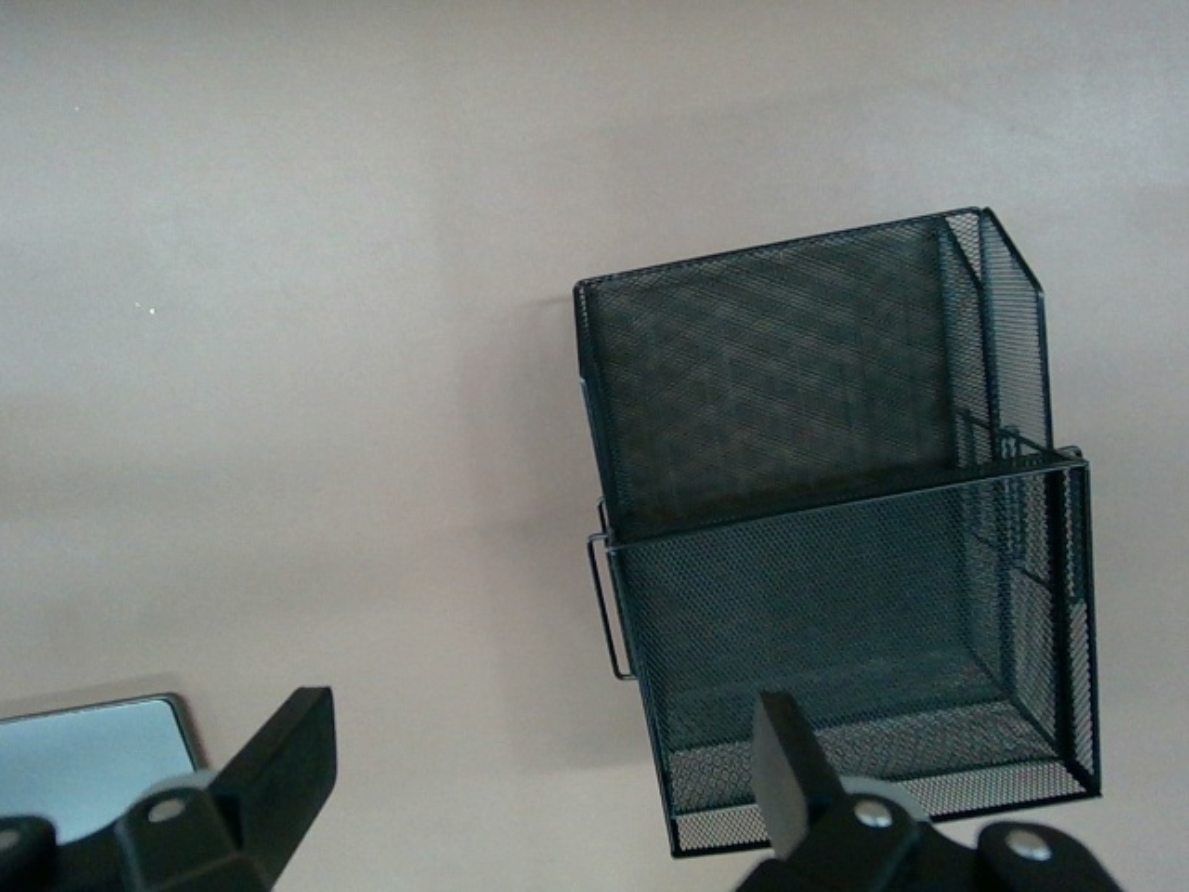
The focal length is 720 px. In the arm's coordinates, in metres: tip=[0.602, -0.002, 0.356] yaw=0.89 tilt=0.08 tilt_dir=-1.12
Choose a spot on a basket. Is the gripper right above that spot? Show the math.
Basket: at (851, 437)
Where the gripper would land: (596, 436)
Error right in the picture ≈ 0.182 m
Error up in the picture ≈ -0.003 m
Picture right, in the arm's axes = (cos(yaw), sin(yaw)) = (cos(0.89), sin(0.89)) = (0.629, 0.777)
Picture up, in the arm's axes = (-sin(yaw), cos(yaw)) = (-0.777, 0.629)
Move = error right × picture right + error up × picture up = 0.182 × (0.629, 0.777) + (-0.003) × (-0.777, 0.629) = (0.117, 0.140) m
Target = tip + move = (0.602, -0.002) + (0.117, 0.140) = (0.719, 0.138) m
Length of the move = √(0.117² + 0.140²) = 0.182 m
Lined up (within 0.02 m)? 0.182 ≥ 0.02, so no
